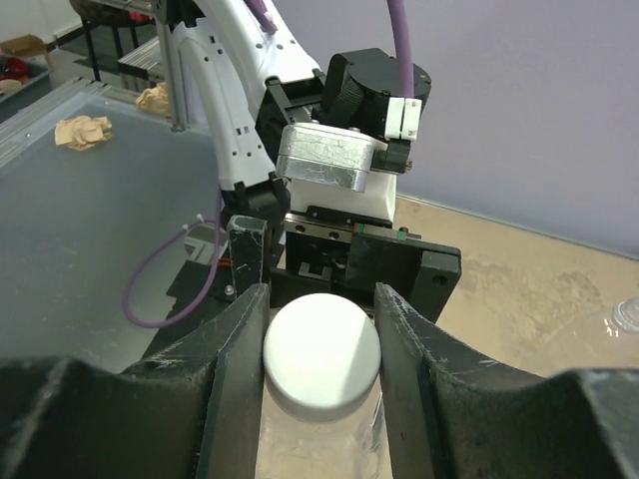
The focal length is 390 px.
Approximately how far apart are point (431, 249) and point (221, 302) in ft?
1.318

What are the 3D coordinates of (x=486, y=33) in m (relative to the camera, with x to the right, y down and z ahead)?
(0.238, -0.318, 0.581)

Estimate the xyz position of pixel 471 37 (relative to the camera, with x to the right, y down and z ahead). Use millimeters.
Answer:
(219, -316, 590)

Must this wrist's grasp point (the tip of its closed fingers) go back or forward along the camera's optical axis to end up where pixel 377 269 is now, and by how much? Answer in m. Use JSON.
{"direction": "forward", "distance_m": 0.080}

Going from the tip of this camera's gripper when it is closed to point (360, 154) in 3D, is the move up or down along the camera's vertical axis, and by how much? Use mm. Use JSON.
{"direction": "up", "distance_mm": 57}

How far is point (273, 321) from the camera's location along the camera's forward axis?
0.127 meters

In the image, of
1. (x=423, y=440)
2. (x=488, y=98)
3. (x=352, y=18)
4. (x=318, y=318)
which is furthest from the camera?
(x=488, y=98)

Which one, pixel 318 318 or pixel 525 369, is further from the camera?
pixel 525 369

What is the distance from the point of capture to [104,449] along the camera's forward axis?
4.5cm

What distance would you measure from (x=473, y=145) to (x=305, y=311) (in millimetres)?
676

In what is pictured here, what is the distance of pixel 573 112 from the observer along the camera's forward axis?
2.073 feet

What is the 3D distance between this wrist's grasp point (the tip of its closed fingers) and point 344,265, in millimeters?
104

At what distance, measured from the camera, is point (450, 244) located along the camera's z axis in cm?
69.6

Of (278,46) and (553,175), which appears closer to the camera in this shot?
(278,46)

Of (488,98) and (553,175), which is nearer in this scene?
(488,98)

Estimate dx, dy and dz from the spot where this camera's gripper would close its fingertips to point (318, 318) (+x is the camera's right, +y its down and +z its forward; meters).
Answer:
(-0.002, 0.006, -0.022)

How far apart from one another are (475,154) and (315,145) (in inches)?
24.91

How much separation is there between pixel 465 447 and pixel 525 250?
29.02 inches

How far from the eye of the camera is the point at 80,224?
60.4 centimetres

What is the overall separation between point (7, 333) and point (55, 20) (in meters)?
2.739

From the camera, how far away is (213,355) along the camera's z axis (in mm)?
81

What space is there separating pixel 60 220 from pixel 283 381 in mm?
637

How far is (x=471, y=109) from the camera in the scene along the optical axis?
668 mm

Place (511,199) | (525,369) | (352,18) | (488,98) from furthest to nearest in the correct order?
(511,199), (488,98), (352,18), (525,369)

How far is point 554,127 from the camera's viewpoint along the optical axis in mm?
656

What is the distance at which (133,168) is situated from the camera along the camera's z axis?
702 mm

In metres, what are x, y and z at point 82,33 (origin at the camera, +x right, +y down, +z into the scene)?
(-1.632, -1.414, 2.584)
